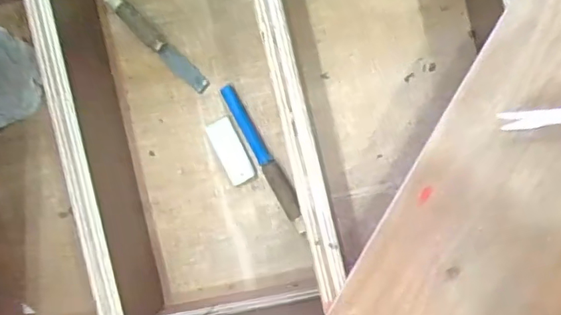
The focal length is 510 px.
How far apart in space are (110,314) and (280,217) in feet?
0.931

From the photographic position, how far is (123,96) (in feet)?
2.582

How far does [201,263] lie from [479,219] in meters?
0.424

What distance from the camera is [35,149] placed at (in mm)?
802

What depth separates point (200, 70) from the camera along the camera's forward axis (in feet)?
2.558

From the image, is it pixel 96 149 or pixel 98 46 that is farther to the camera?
pixel 98 46

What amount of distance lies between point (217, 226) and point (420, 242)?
12.86 inches

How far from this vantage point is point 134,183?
786 mm

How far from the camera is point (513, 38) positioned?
23.47 inches

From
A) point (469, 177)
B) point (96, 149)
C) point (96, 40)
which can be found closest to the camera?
point (469, 177)

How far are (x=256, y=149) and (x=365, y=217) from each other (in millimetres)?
198

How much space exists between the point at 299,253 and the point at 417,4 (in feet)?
1.374

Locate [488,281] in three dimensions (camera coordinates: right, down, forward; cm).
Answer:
(25.1, 14.9, 61.3)

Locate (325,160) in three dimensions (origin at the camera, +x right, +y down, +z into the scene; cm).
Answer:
(6.9, 0.4, 77.9)

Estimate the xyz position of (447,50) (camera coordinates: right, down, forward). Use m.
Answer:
(0.246, -0.158, 0.749)

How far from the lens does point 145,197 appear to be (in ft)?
2.636

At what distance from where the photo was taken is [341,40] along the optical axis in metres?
0.769

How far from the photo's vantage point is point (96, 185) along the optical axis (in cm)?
66.7

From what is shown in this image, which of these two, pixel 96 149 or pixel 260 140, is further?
pixel 260 140

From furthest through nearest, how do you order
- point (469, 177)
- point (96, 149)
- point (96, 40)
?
point (96, 40)
point (96, 149)
point (469, 177)

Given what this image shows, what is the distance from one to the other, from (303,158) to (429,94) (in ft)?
0.813

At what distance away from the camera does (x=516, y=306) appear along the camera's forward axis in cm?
60.9
